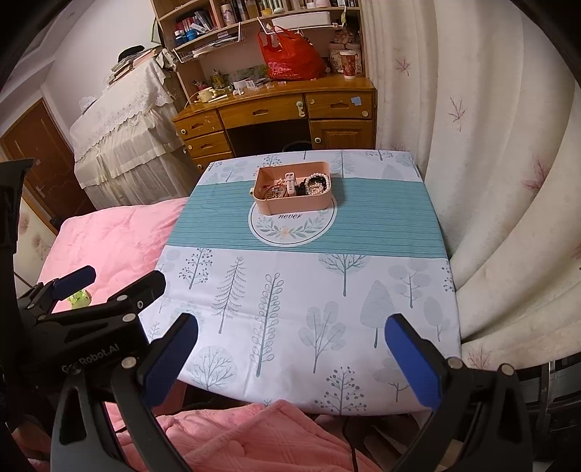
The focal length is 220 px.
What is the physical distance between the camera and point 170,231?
2.441 feet

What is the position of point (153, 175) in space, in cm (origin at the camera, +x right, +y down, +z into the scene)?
(-100.7, -54.7, 133.4)

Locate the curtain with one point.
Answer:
[490, 163]

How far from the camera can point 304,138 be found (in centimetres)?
145.2

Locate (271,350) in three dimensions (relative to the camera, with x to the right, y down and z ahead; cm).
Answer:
(-3.2, 16.5, 33.8)

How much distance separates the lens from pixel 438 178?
40.3 centimetres

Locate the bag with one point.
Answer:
(290, 57)

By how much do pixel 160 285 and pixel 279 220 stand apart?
0.37 m

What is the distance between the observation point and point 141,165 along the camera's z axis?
4.132 ft

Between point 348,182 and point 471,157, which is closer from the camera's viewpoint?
point 471,157

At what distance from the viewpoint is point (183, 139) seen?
3.905 feet

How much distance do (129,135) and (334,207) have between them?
153.0 cm

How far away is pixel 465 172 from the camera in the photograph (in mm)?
291

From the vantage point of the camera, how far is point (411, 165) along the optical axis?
0.53 metres

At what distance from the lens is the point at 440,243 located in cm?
38.3

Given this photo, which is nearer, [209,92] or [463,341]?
[463,341]

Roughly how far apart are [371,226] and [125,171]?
1.77 meters

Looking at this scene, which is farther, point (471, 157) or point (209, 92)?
point (209, 92)

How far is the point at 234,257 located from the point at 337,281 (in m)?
0.22
